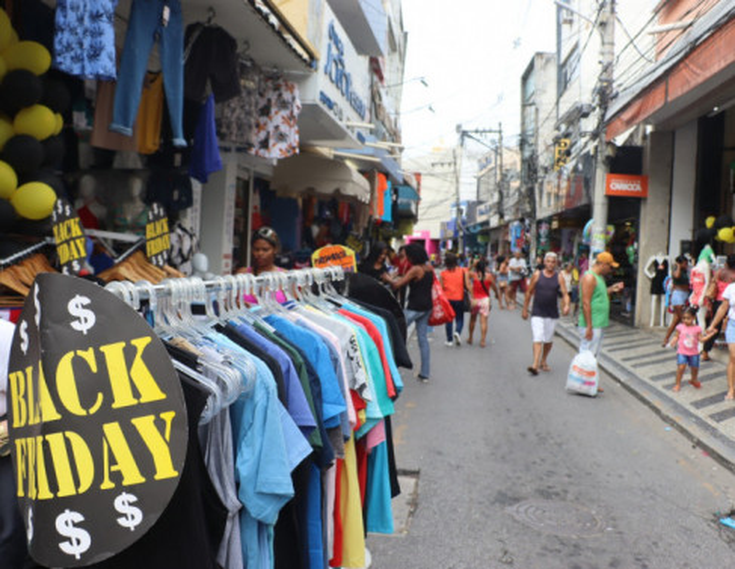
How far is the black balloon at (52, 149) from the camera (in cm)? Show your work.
Edges: (53, 136), (53, 167)
Real size ≈ 22.2 cm
Size in pixels = 167 - 136 = 31 px
Focal length ≈ 650 px
Distance = focal length × real size / size in pixels = 650 × 22.2 / 31 = 465.5 cm
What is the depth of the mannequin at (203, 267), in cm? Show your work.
Edges: (202, 252), (202, 279)
Real size ≈ 29.7 cm
Size in pixels = 279 - 252 = 27 px
Distance = focal length × real size / size in pixels = 650 × 29.7 / 27 = 715.0 cm
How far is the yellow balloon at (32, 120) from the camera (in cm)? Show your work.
Edges: (12, 123), (57, 123)
Real size ≈ 29.9 cm
Size in pixels = 57 - 12 = 45 px
Distance = focal length × real size / size in pixels = 650 × 29.9 / 45 = 431.9 cm
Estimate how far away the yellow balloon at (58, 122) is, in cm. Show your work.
Edges: (58, 113), (56, 135)
Real size ≈ 15.9 cm
Size in pixels = √((58 - 56)² + (135 - 113)²) = 22 px
Distance = focal length × real size / size in pixels = 650 × 15.9 / 22 = 469.8 cm
